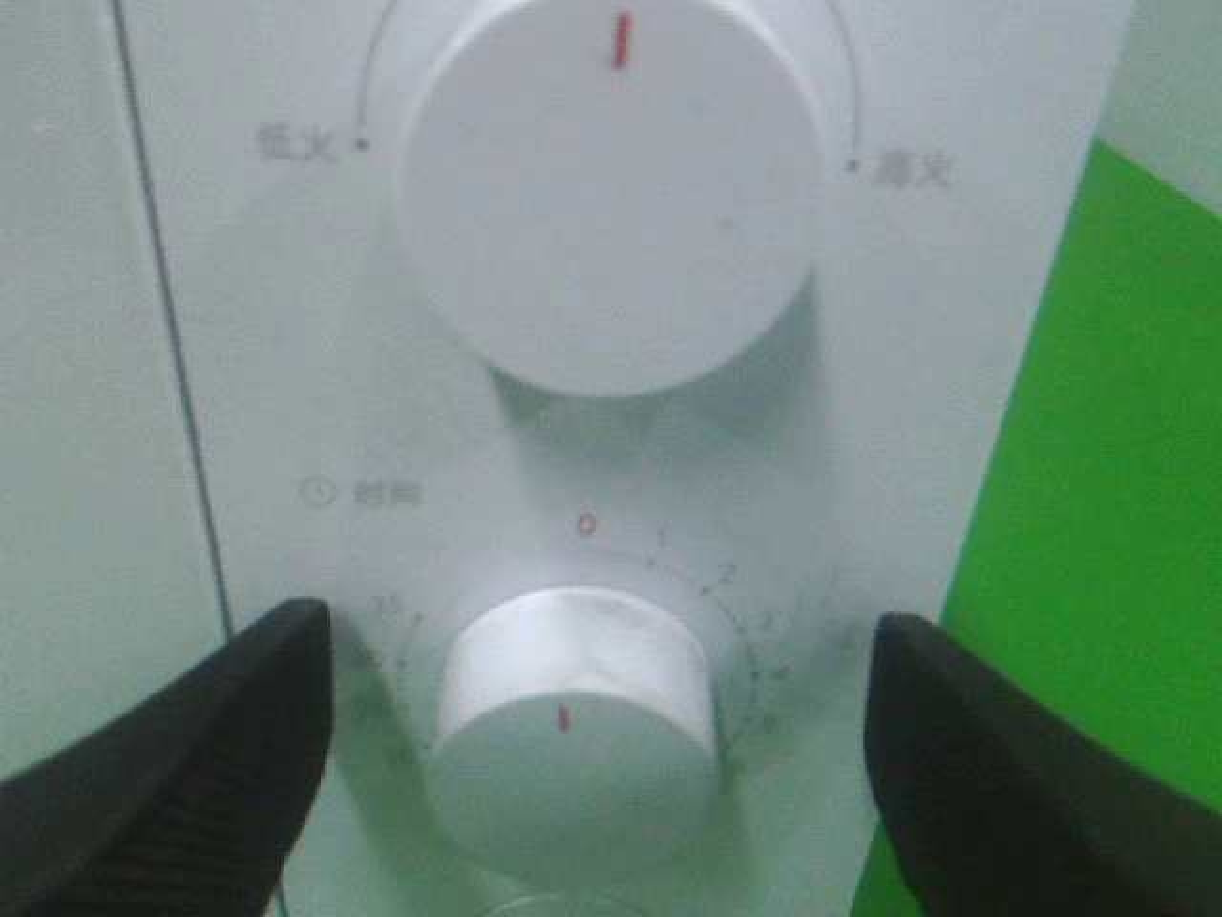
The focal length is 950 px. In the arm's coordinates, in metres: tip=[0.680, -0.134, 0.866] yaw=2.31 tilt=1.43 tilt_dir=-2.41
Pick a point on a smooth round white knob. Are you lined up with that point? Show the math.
Smooth round white knob: pixel (575, 753)
Where the gripper would land if lowered vertically: (613, 673)
Gap right in the picture: about -0.004 m
Gap up in the picture: about -0.009 m
Picture right, in the arm's axes = (cos(yaw), sin(yaw)) = (cos(2.31), sin(2.31)) = (-0.674, 0.739)
Picture up, in the arm's axes = (-sin(yaw), cos(yaw)) = (-0.739, -0.674)
Move = gap right * picture right + gap up * picture up = -0.004 * (-0.674, 0.739) + (-0.009) * (-0.739, -0.674) = (0.009, 0.003) m
Target = tip + move = (0.680, -0.134) + (0.009, 0.003) = (0.689, -0.131) m
Distance to move = sqrt(0.009^2 + 0.003^2) = 0.009 m
Lined up (within 0.02 m)? 0.009 < 0.02, so yes
